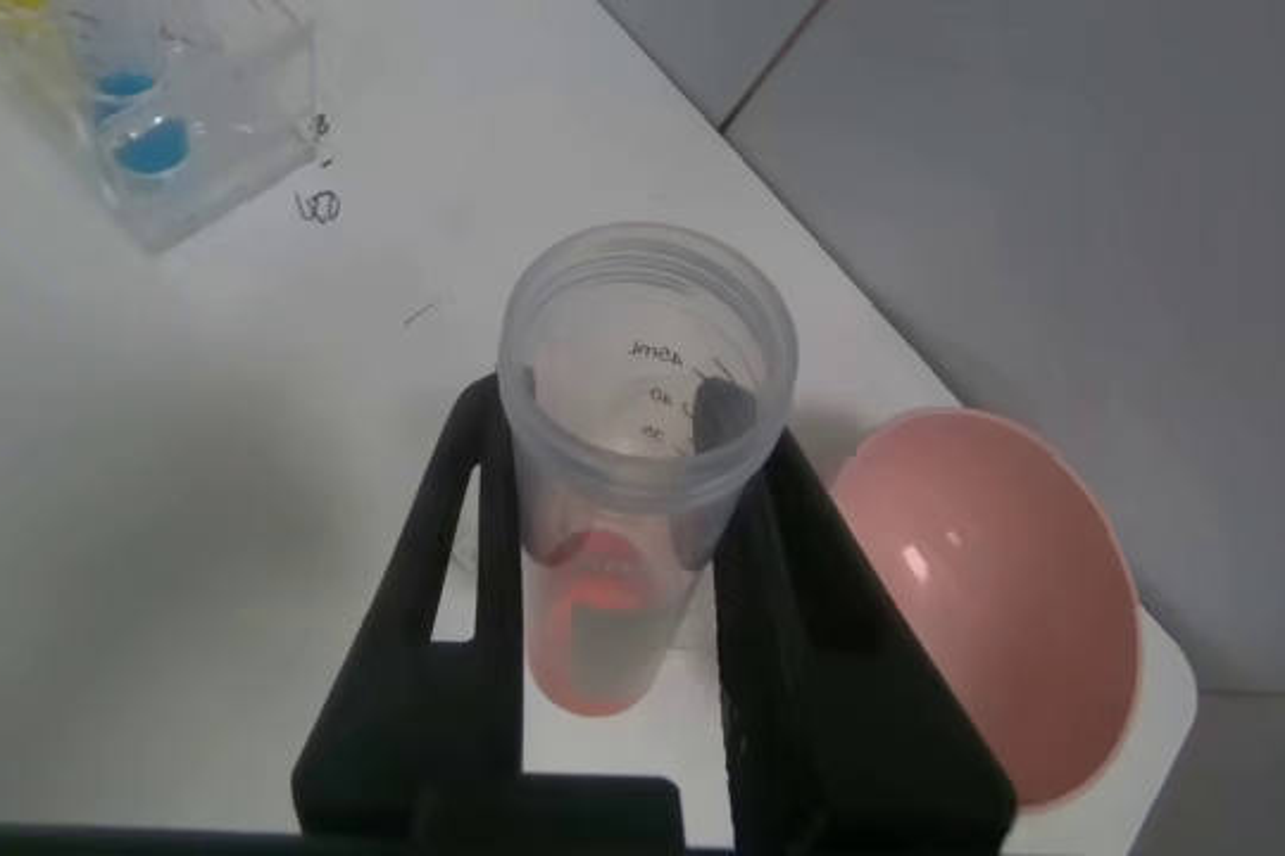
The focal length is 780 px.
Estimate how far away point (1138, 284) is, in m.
0.30
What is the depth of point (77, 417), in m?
0.28
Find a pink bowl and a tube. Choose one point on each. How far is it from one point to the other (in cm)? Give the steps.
Pink bowl: pixel (1005, 595), depth ≈ 33.9 cm
Tube: pixel (629, 498), depth ≈ 9.3 cm
Offset in the image plane ≈ 20.3 cm
Depth offset = 33.9 − 9.3 = 24.6 cm
Distance = √(offset in the image plane² + depth offset²) = √(20.3² + 24.6²) = 31.9 cm
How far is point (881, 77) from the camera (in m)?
0.32
